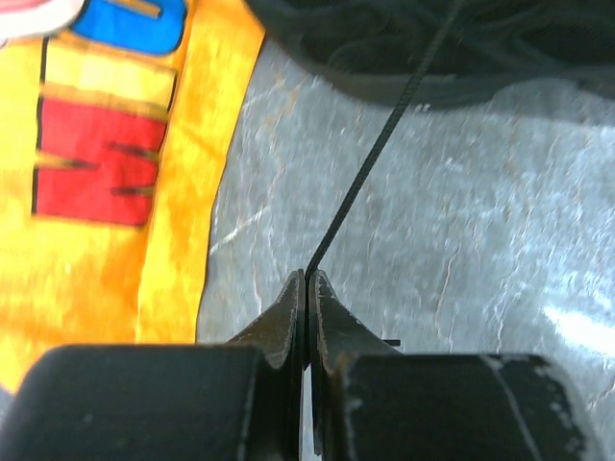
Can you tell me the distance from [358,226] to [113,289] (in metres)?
0.178

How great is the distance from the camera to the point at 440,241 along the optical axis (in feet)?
0.739

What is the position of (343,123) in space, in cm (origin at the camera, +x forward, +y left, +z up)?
(24.6, -2.0, 7.1)

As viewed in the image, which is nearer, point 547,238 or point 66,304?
point 547,238

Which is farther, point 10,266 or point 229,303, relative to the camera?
point 229,303

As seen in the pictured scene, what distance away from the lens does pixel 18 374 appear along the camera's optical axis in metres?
0.243

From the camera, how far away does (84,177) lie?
228 mm

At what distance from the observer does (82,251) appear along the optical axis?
0.242 m

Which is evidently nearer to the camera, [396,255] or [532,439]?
[532,439]

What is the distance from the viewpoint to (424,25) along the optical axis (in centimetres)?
15.9

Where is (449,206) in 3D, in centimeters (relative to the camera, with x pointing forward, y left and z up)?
(22.1, -8.0, 1.5)

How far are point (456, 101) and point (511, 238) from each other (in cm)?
8.1

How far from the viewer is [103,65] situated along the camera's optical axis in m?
0.224

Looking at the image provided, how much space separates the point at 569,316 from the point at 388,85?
0.515 feet

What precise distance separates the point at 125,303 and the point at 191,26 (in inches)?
7.90

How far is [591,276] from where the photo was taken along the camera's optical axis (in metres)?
0.194

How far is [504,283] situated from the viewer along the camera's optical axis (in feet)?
0.695
